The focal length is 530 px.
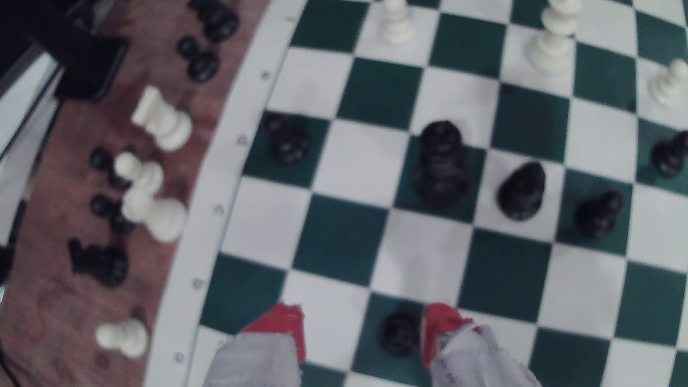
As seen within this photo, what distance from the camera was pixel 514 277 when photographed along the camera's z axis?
0.212m

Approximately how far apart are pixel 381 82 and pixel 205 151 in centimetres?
9.1

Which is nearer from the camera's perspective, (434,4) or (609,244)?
(609,244)

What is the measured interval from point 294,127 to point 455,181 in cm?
7.7

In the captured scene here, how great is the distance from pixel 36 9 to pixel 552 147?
25.6cm

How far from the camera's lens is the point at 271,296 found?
22.5cm

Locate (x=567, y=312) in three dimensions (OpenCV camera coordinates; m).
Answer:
(0.095, 0.051, 0.204)

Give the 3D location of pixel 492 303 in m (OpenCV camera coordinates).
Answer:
(0.062, 0.046, 0.211)

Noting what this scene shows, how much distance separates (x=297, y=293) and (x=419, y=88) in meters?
0.108

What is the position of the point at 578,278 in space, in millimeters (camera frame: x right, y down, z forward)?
(101, 37, 207)

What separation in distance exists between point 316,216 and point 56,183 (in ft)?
0.514

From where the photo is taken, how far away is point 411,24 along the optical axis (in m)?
0.248

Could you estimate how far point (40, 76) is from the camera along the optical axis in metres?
0.275

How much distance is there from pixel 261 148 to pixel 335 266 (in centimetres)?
6.5

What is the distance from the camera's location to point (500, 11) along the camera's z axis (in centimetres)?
24.3

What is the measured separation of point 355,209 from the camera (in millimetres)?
229

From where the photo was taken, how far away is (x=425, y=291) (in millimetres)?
216

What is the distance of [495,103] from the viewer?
0.762 feet

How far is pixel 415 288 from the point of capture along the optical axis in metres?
0.217
